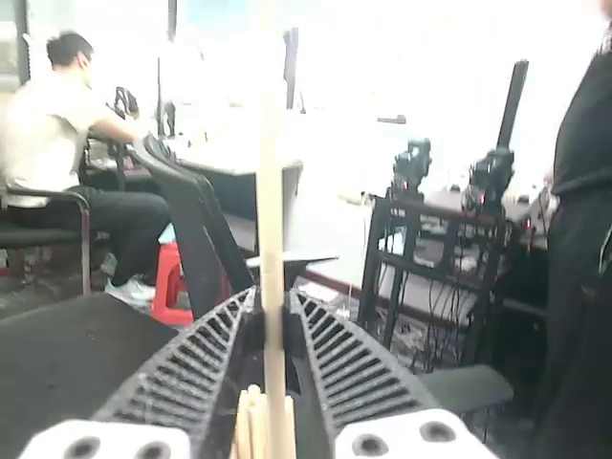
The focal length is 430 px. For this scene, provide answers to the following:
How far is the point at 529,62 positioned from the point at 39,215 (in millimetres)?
1857

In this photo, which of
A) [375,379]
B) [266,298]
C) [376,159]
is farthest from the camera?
[376,159]

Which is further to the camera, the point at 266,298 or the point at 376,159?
the point at 376,159

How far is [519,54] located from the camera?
1.648 m

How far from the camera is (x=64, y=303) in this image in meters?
0.603

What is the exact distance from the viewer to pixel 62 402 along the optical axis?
0.427m

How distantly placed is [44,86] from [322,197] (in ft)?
4.081

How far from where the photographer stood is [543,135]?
1.637 m

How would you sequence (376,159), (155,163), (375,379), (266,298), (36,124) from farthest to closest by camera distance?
1. (376,159)
2. (36,124)
3. (155,163)
4. (266,298)
5. (375,379)

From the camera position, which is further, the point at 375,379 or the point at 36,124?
the point at 36,124

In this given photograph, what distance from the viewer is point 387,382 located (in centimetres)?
8.8

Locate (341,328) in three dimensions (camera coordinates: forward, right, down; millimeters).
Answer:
(105, 10, 26)

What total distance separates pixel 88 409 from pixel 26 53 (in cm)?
230.6

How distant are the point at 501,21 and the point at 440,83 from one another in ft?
0.999

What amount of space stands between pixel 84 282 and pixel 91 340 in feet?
4.036

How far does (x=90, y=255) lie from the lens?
1.629m

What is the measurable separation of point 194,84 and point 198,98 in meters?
0.077

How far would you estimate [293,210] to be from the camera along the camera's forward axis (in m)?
2.268

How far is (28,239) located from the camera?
1537mm

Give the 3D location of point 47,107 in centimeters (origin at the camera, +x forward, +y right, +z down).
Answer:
(154.0, -89.5, -40.7)

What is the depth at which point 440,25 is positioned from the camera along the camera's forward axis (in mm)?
1780

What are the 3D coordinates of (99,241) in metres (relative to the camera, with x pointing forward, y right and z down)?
(1.706, -0.786, 0.073)

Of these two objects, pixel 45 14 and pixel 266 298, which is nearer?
pixel 266 298
